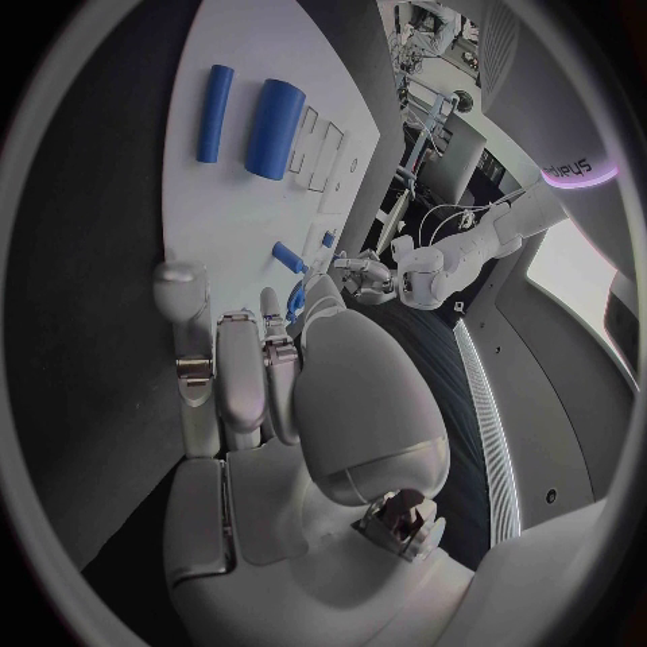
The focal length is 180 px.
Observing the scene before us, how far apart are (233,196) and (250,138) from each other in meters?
0.041

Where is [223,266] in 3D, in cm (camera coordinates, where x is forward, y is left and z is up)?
(14.8, 8.7, 4.1)

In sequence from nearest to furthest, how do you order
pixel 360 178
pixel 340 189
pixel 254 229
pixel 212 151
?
1. pixel 212 151
2. pixel 254 229
3. pixel 340 189
4. pixel 360 178

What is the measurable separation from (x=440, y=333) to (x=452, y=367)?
0.519 meters

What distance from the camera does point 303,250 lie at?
0.294m

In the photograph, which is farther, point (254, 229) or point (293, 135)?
point (254, 229)

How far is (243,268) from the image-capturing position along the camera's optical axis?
6.82 inches

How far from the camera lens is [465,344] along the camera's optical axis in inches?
85.94

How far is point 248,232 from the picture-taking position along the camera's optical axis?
0.522 ft

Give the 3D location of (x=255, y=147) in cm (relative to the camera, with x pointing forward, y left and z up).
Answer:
(10.3, 4.6, 10.2)

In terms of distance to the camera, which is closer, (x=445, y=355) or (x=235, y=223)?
(x=235, y=223)

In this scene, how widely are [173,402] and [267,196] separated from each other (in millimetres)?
229

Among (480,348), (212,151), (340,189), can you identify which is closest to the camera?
(212,151)

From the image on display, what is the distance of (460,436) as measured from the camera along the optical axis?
140.2cm

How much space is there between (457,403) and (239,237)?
2396mm

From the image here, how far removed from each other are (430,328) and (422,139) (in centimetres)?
205.1

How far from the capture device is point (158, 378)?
0.146 m

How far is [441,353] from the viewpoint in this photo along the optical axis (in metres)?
2.110

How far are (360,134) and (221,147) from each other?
0.239 meters

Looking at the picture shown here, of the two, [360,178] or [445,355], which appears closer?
[360,178]

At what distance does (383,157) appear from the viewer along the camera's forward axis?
0.392 meters

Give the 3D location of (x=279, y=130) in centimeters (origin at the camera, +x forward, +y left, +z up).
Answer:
(9.7, 2.7, 10.8)

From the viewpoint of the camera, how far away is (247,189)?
13.5 cm
